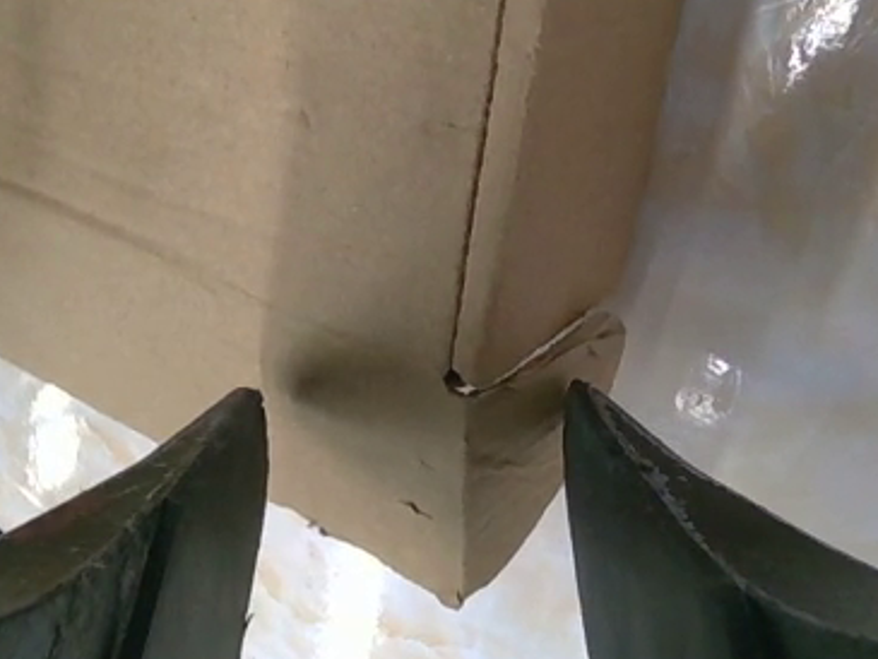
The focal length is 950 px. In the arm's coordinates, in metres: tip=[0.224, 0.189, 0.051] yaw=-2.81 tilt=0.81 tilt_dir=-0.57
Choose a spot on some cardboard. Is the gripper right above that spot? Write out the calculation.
Cardboard: at (234, 25)
Spot straight below the gripper: (416, 407)
Offset right in the picture ≈ -0.021 m
Offset up in the picture ≈ 0.058 m
Picture right, in the arm's axes = (cos(yaw), sin(yaw)) = (cos(-2.81), sin(-2.81)) = (-0.946, -0.326)
Picture up, in the arm's axes = (-sin(yaw), cos(yaw)) = (0.326, -0.946)
Move = offset right × picture right + offset up × picture up = -0.021 × (-0.946, -0.326) + 0.058 × (0.326, -0.946) = (0.039, -0.048) m
Target = tip + move = (0.224, 0.189) + (0.039, -0.048) = (0.263, 0.141) m
Length of the move = √(0.039² + (-0.048)²) = 0.062 m
Lined up (within 0.02 m)? 0.062 ≥ 0.02, so no
